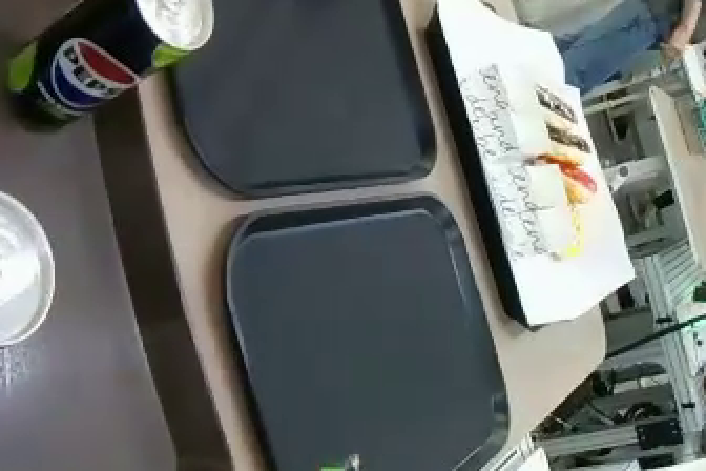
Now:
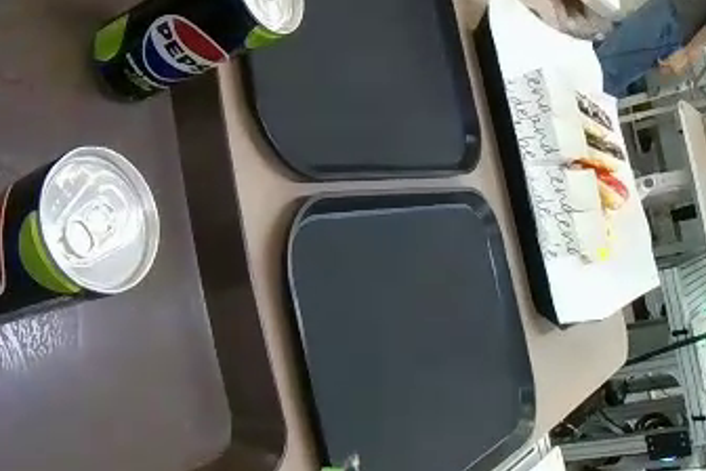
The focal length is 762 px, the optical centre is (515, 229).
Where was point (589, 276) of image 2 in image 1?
[559, 274]
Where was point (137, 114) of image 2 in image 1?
[58, 143]
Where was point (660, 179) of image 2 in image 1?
[636, 167]
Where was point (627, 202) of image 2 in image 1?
[595, 195]
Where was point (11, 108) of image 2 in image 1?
out of view
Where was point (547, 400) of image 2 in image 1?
[521, 406]
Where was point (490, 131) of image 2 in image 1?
[447, 132]
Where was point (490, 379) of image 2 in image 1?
[457, 390]
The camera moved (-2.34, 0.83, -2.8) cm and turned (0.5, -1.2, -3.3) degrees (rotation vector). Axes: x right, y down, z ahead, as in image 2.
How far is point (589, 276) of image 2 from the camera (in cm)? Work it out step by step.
Same point in image 1: (559, 274)
Lens distortion: small
Corrected for the turn = (559, 274) rotated by (-0.5, 1.2, 3.3) degrees = (572, 284)
Parallax in x = 572 − 589 = -17 px
Pixels from centre = 572 − 515 = 57 px
Depth = (focal length × move right − pixels from centre × move ahead) ÷ parallax = (762 × (-2.34) − 57 × (-2.8)) ÷ (-17) = (-1783.08 − (-159.6)) ÷ (-17) = -1623.48 ÷ (-17) = 95.5 cm
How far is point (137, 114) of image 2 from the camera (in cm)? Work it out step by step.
Same point in image 1: (58, 143)
Lens distortion: too large to triangulate
Depth by eye ≈ 40.0 cm
